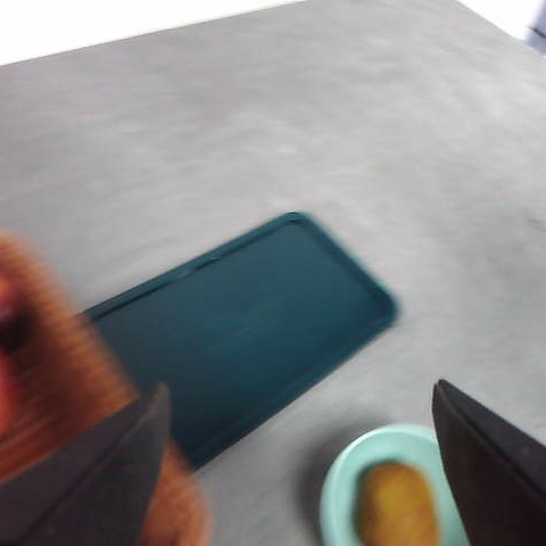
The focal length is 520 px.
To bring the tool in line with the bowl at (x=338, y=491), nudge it right.
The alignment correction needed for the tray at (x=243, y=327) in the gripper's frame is 5.4 centimeters left and 13.4 centimeters down.
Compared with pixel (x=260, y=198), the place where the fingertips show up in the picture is lower.
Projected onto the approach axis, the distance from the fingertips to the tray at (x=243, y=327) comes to 30.9 centimeters.
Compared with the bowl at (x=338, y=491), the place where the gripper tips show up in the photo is higher.
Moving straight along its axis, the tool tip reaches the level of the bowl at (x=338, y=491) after 19.9 centimeters.
